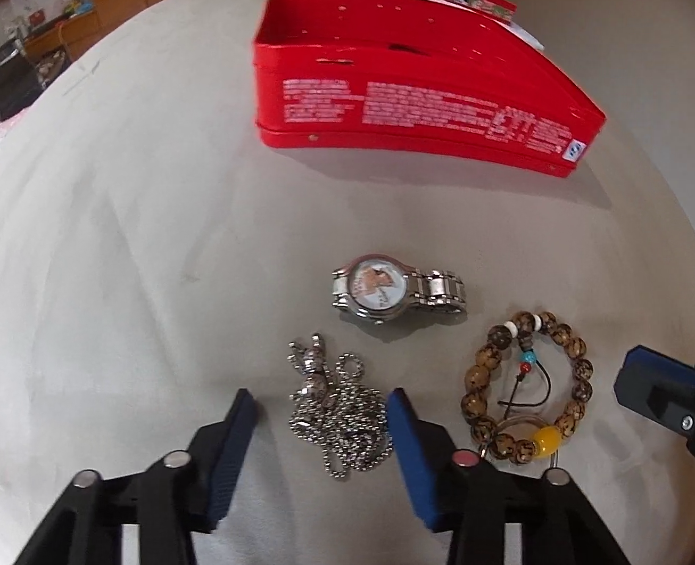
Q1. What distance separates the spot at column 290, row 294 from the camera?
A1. approx. 13.8 cm

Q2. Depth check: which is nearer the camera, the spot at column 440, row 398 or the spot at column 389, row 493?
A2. the spot at column 389, row 493

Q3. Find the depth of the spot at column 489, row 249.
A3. approx. 16.5 cm

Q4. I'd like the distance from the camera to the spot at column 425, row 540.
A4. approx. 9.4 cm

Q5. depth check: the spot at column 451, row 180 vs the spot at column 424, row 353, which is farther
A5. the spot at column 451, row 180

